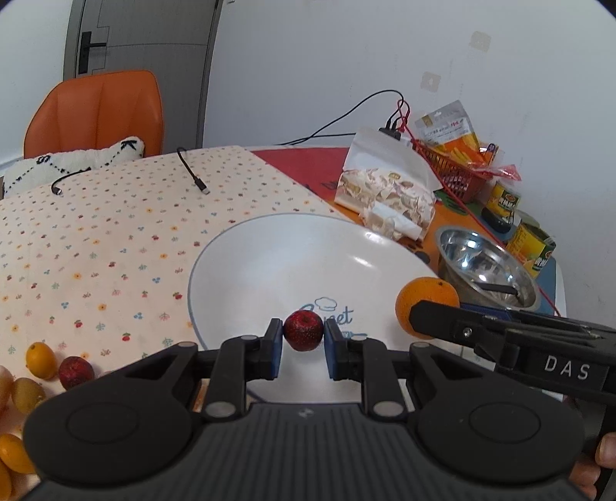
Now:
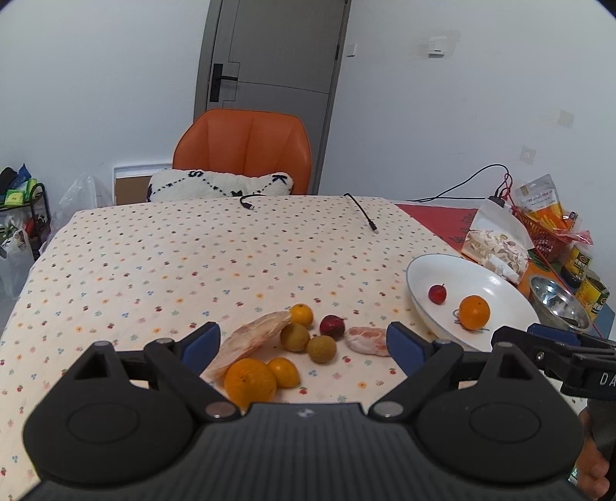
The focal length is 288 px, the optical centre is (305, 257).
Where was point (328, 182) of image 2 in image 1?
[210, 139]
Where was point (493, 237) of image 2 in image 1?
[378, 177]
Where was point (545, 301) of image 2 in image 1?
[464, 264]
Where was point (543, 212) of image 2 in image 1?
[453, 144]
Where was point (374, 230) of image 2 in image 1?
[203, 190]
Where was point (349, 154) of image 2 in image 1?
[229, 106]
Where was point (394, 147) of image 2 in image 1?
[274, 90]
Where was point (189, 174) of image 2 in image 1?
[37, 162]
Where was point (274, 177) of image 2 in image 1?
[123, 144]
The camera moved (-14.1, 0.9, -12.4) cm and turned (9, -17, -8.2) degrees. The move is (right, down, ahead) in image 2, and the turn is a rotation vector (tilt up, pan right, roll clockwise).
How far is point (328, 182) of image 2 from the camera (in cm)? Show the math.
Same point in image 1: (210, 139)
Lens distortion: too large to triangulate
Depth ≈ 186.7 cm
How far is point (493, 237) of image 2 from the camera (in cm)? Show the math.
Same point in image 1: (378, 177)
Lens distortion: too large to triangulate
Depth ≈ 45.4 cm
